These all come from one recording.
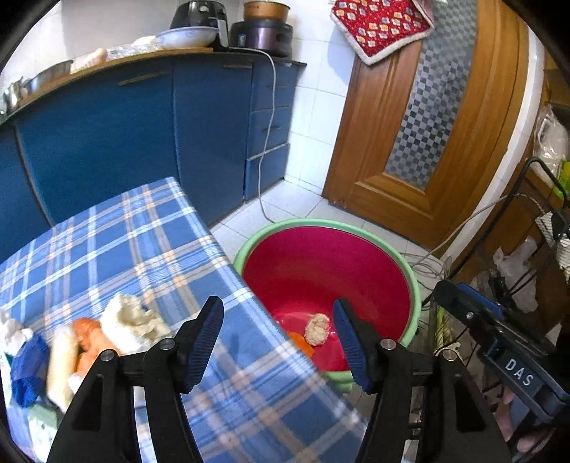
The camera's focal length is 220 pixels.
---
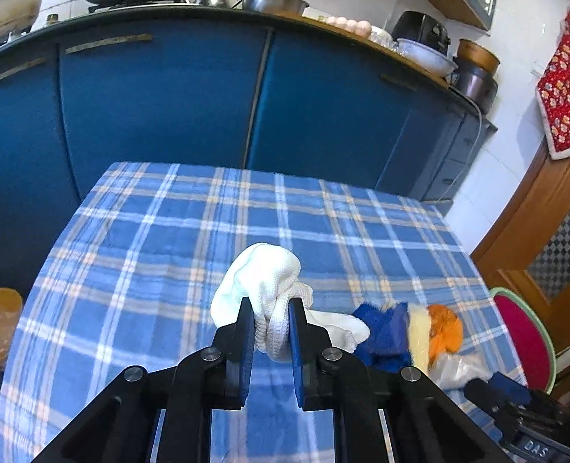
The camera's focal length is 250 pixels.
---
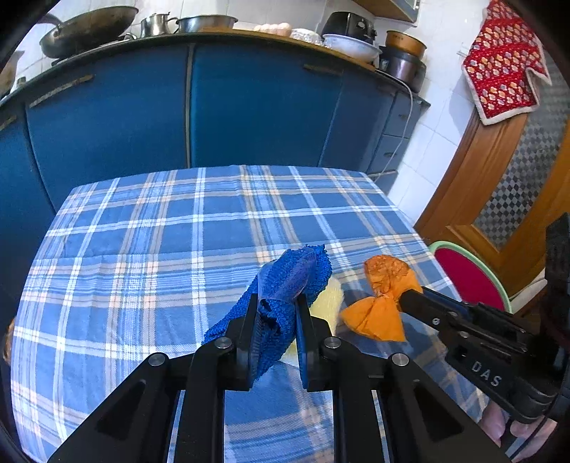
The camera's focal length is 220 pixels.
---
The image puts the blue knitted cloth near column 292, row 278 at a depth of 10.8 centimetres.
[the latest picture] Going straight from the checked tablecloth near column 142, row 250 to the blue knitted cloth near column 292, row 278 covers 17.8 centimetres.
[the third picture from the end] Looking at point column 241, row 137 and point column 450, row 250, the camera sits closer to point column 241, row 137.
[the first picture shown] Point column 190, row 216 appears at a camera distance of 27.9 centimetres.
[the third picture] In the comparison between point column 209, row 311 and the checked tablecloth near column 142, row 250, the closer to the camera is point column 209, row 311.
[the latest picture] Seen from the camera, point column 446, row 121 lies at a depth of 81.9 centimetres.
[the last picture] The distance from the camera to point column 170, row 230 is 22.7 centimetres.
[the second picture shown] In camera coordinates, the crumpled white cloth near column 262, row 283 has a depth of 11.2 centimetres.
